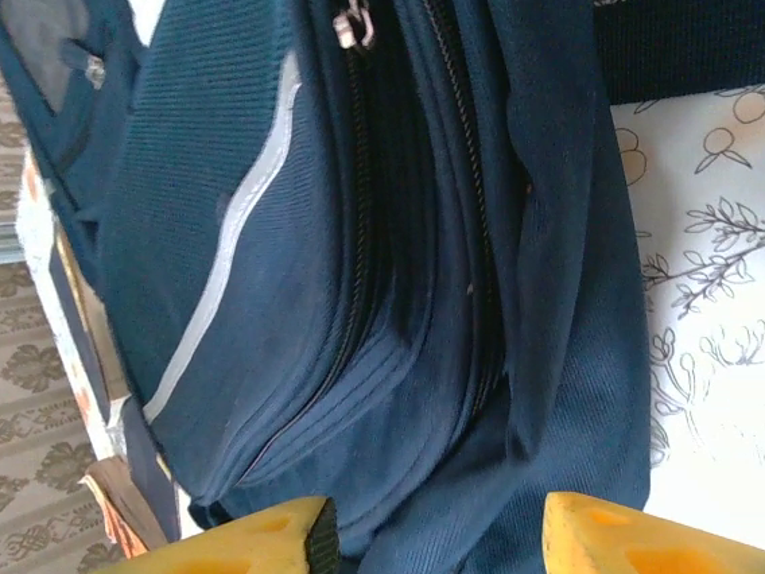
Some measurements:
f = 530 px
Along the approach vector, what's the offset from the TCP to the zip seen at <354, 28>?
2.0 in.
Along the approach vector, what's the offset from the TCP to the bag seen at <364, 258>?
1.4 in.
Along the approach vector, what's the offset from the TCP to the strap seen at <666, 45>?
2.7 in.
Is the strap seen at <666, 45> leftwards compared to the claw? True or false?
False.
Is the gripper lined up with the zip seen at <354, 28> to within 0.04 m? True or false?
False.
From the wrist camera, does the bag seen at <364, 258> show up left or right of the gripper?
Left.
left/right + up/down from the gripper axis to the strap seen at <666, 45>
Right 2.2 in; up 3.1 in.
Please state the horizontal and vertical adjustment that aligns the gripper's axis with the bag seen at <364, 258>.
Left 0.6 in; up 1.4 in.
